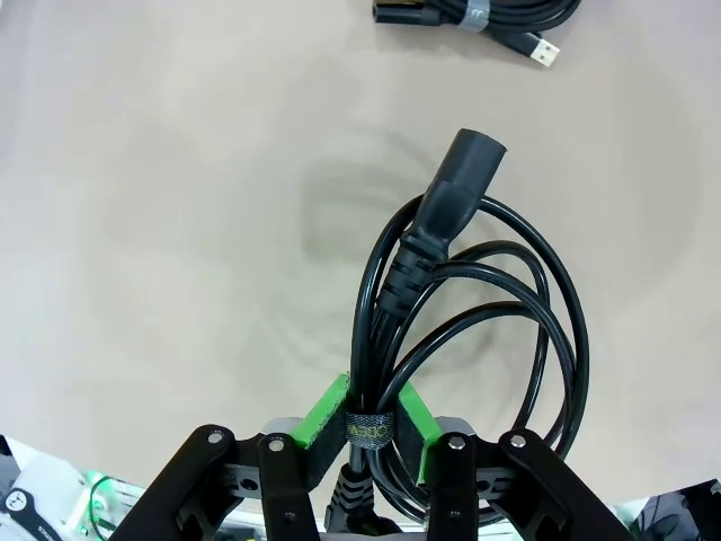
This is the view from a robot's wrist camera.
What's the distance from my viewpoint to pixel (x=628, y=188)?
A) 4.0 inches
B) 15.1 inches
C) 7.7 inches
D) 2.0 inches
=> C
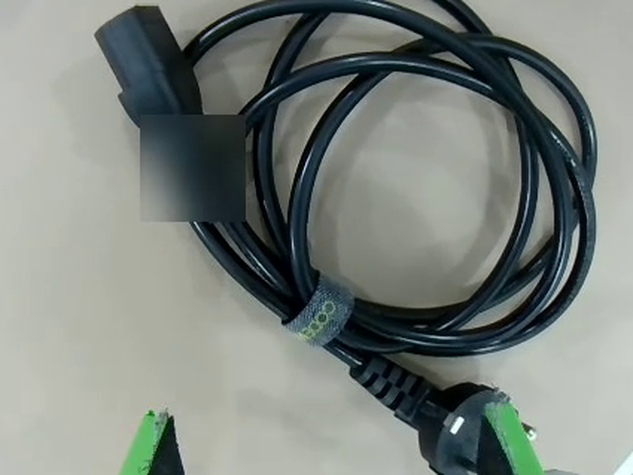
What's the distance from my viewpoint to pixel (x=112, y=396)?
A) 6.9 inches
B) 14.9 inches
=> A
